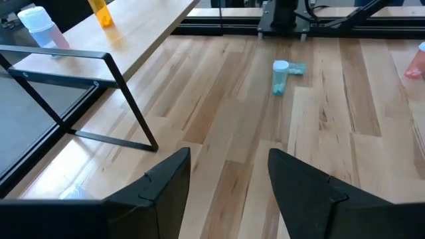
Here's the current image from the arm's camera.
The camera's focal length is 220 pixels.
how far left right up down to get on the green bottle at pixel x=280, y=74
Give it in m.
right by 0.106 m / up by 0.004 m
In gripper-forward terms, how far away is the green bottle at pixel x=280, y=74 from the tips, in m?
~0.290 m
